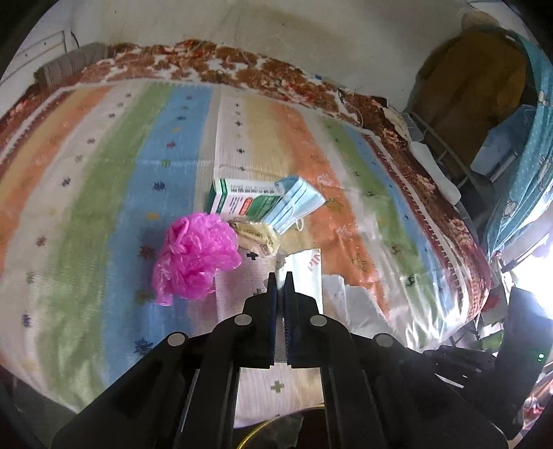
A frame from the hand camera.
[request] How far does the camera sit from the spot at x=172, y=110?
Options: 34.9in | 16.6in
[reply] 16.6in
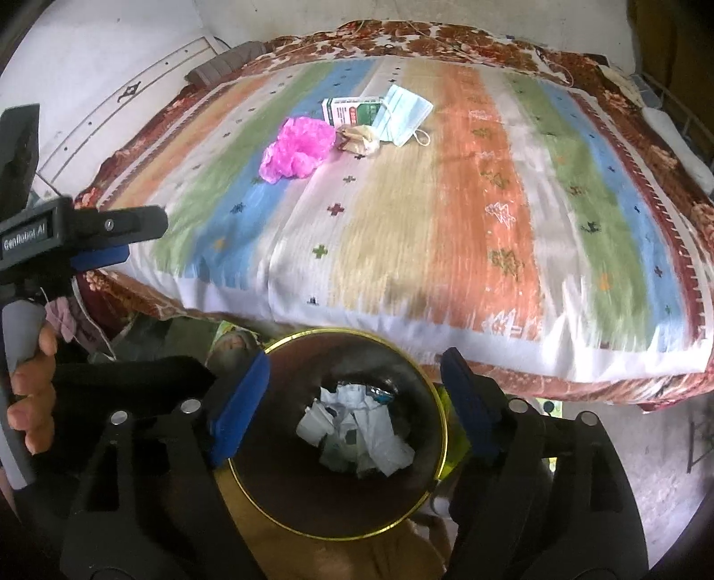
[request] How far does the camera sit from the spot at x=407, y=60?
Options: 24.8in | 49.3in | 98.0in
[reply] 24.8in
